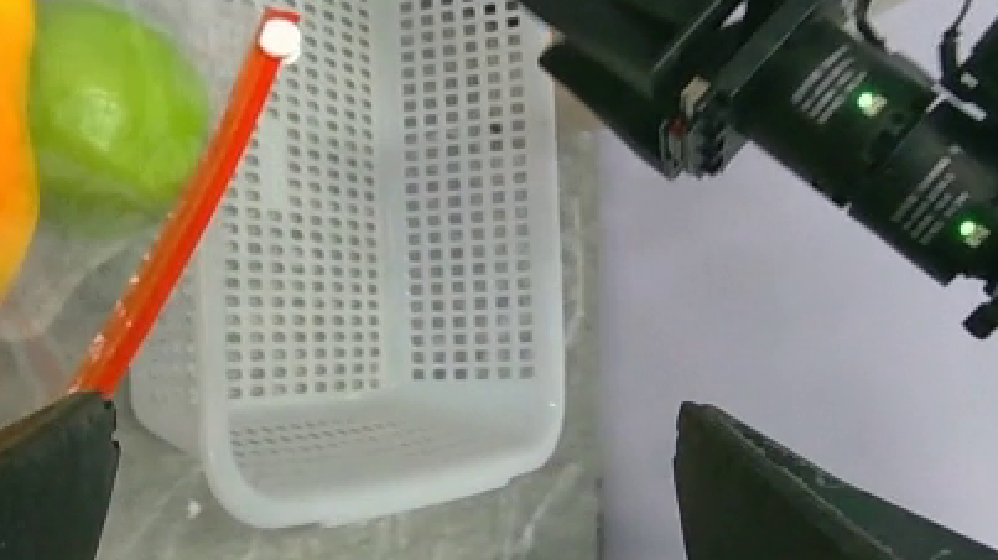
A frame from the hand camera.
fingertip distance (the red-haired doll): not in frame
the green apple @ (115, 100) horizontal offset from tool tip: left: 9 centimetres
